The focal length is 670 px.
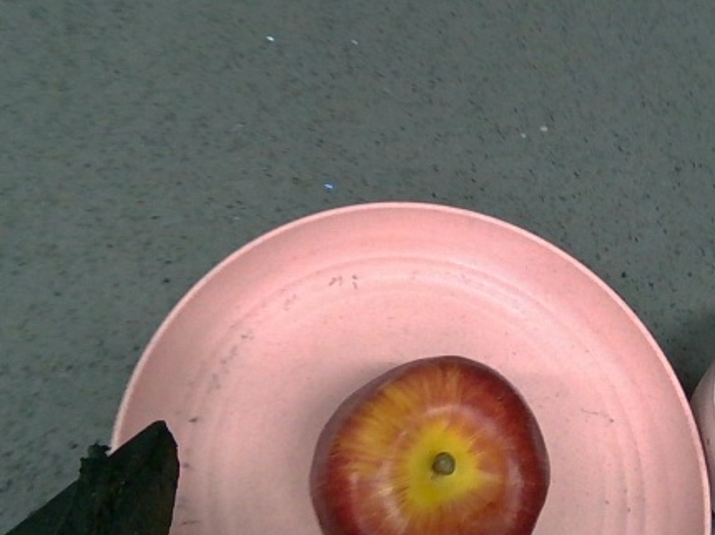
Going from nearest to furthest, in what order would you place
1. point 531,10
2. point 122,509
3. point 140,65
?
point 122,509
point 140,65
point 531,10

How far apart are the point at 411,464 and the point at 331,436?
0.028 m

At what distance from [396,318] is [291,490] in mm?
87

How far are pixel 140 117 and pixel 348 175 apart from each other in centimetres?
11.1

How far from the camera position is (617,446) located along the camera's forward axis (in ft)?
0.879

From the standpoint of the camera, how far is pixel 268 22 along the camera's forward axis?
39.4 centimetres

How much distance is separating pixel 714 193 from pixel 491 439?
24.1 centimetres

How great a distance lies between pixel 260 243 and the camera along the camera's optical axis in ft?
0.917

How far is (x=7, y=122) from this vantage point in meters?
0.343

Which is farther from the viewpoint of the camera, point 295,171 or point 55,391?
point 295,171

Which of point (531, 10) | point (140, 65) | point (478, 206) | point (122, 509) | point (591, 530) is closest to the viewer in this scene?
point (122, 509)

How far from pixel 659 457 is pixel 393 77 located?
0.242 metres

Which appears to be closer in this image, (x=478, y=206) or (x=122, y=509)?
(x=122, y=509)

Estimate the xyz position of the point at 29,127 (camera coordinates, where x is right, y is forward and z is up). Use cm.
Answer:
(-16.3, 34.2, 6.9)

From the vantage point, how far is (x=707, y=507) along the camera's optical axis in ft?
0.777

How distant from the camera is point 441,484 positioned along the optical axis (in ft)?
0.633

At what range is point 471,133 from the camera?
1.193 ft

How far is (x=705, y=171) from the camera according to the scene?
365 millimetres

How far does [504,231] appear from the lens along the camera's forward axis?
29.3cm

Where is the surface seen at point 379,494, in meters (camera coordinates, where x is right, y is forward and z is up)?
(0.007, 0.190, -0.067)

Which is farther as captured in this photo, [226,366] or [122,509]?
[226,366]

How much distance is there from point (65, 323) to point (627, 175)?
290 mm

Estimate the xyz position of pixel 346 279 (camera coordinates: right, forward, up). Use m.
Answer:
(-0.005, 0.296, -0.006)
